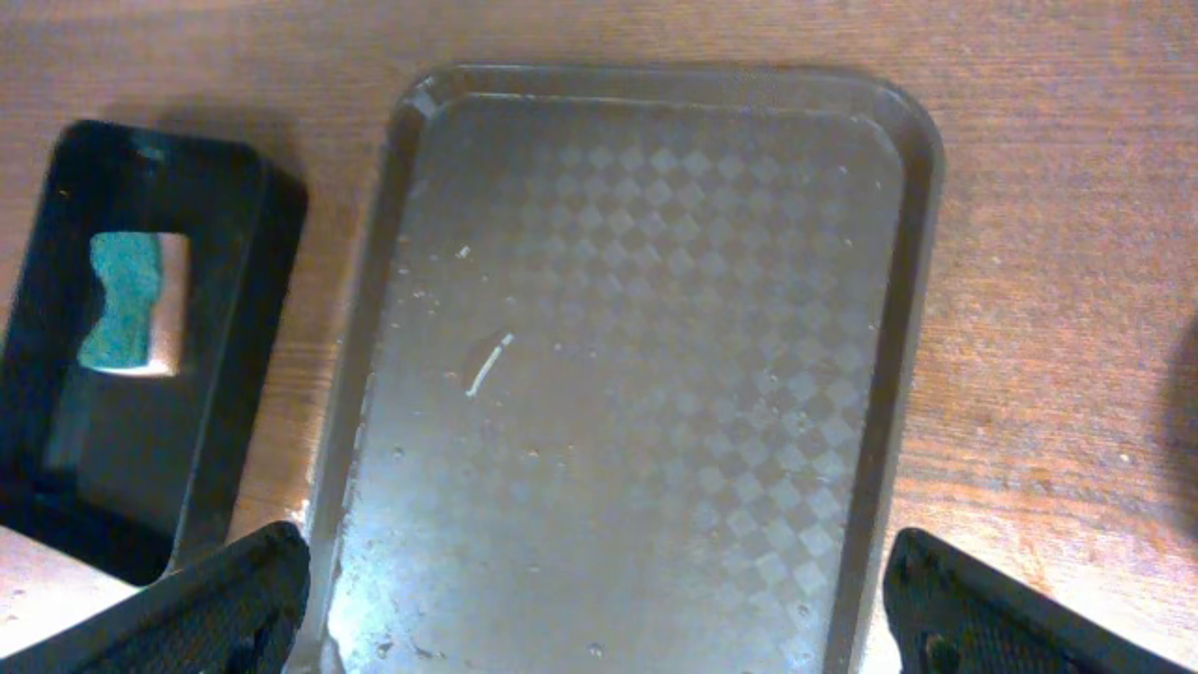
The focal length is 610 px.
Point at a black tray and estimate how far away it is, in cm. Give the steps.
Location: (122, 448)
Endpoints: (86, 560), (188, 140)
Span in pixels = √((188 − 86)² + (560 − 140)²) = 432 px
Actual span ≈ 28.1 cm
Depth = focal length × actual span ÷ span in pixels = 610 × 28.1 ÷ 432 = 39.7 cm
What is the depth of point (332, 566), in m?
0.360
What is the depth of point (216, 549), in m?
0.376
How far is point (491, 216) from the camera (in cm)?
36.0
